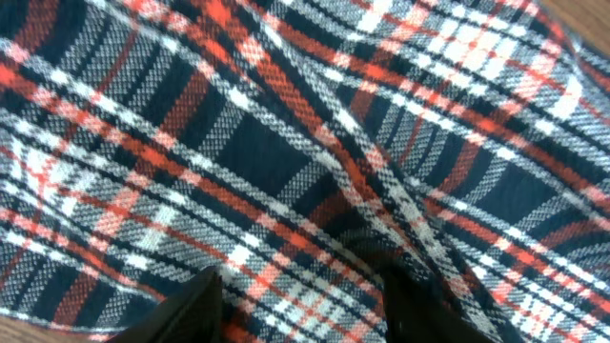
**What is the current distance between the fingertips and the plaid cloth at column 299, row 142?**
Around 1.7in.

